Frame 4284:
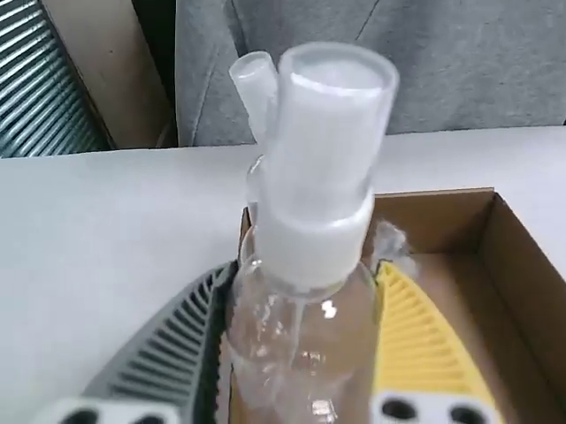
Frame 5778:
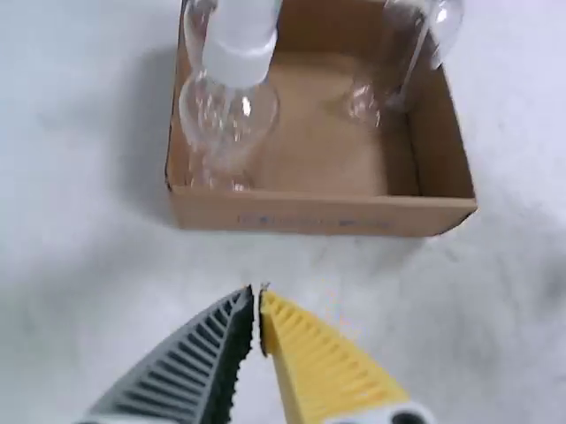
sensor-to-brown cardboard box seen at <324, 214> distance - 8.1 in.
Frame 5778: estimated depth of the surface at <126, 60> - 10.4 in.
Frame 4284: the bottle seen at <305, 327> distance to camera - 3.9 in.
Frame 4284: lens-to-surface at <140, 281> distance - 11.0 in.
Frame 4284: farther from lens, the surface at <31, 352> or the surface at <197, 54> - The surface at <197, 54>.
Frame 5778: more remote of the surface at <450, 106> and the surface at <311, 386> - The surface at <450, 106>.
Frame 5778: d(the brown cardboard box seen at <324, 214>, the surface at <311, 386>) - 4.9 in.
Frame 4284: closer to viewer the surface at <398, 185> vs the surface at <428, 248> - The surface at <428, 248>.
